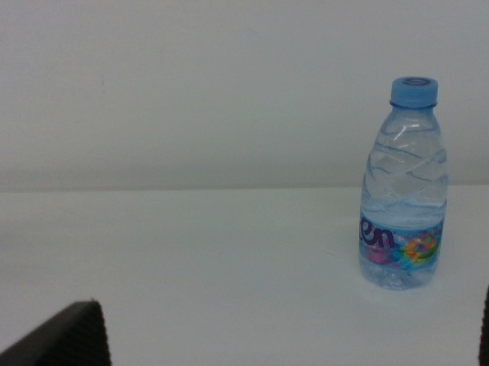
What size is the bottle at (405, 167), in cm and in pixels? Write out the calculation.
Actual span ≈ 16.4 cm
Endpoints: (398, 289), (411, 76)
Span in the image = √((411 − 398)² + (289 − 76)²) = 213 px
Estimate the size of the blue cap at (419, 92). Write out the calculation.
Actual span ≈ 3.1 cm
Endpoints: (391, 92), (437, 92)
Span in the image = 437 − 391 = 46 px
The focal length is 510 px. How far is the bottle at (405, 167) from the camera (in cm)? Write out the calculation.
Distance from the camera = focal length × actual span ÷ span in the image = 510 × 16.4 ÷ 213 = 39.3 cm
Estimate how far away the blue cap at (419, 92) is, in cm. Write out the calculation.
Distance from the camera = focal length × actual span ÷ span in the image = 510 × 3.1 ÷ 46 = 34.4 cm
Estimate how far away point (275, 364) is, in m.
0.36
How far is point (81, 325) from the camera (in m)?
0.11
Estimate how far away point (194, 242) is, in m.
0.51
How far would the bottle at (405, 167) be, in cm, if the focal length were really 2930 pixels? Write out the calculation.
Distance from the camera = focal length × actual span ÷ span in the image = 2930 × 16.4 ÷ 213 = 225.6 cm
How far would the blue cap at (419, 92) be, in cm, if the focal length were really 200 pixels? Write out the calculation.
Distance from the camera = focal length × actual span ÷ span in the image = 200 × 3.1 ÷ 46 = 13.5 cm
